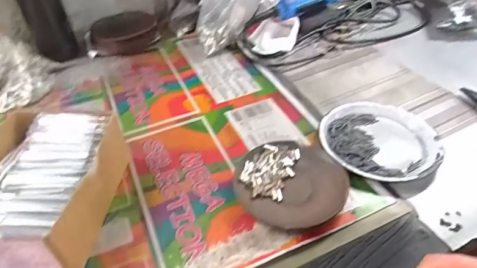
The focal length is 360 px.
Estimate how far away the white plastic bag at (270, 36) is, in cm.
61.7
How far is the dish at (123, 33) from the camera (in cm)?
64.2
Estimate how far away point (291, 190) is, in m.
0.368
